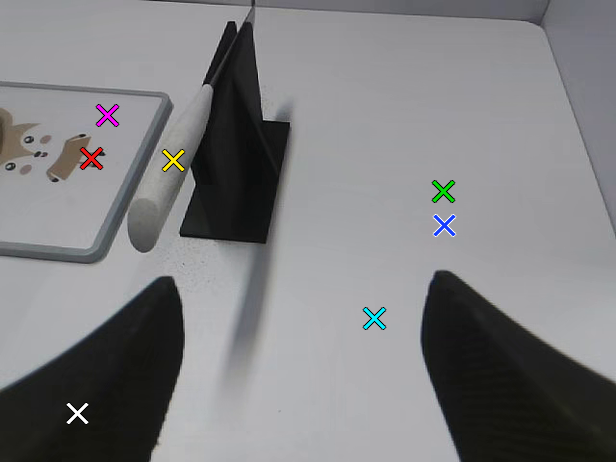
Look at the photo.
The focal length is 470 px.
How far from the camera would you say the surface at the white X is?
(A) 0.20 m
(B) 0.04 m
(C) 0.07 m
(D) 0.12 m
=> (C)
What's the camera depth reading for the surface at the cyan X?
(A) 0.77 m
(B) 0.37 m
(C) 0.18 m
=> (B)
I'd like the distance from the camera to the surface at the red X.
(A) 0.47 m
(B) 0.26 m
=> (A)
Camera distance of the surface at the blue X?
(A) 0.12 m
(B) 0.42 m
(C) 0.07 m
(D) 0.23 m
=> (B)
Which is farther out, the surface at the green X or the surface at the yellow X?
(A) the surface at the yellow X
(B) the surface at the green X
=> (B)
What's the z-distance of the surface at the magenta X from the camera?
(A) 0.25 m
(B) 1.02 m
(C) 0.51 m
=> (C)
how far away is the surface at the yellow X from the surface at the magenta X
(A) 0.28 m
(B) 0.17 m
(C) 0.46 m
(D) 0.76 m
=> (A)
